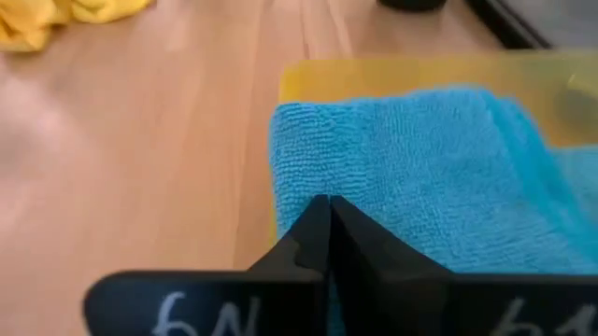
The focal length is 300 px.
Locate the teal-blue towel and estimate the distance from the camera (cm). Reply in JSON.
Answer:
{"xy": [421, 177], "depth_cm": 13.5}

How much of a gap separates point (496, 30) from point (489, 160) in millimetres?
272

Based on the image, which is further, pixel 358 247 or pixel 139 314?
pixel 358 247

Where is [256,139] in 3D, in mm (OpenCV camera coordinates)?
(-33, -22, 234)

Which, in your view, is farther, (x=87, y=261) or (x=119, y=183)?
(x=119, y=183)

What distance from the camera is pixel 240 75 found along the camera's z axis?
0.29 metres

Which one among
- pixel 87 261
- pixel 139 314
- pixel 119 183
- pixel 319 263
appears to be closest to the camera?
pixel 139 314

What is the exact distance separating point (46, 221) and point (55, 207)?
0.01 meters

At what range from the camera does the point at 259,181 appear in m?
0.21

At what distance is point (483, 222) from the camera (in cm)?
12.8

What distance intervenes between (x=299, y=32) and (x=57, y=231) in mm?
286

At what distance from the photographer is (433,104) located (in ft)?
0.50

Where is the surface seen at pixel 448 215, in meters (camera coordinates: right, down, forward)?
(0.063, 0.020, 0.128)

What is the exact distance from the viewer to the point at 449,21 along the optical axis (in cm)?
34.5

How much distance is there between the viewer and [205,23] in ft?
1.17

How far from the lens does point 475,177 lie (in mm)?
138

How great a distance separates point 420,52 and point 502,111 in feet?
0.58

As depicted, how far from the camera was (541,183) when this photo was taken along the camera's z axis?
139 mm
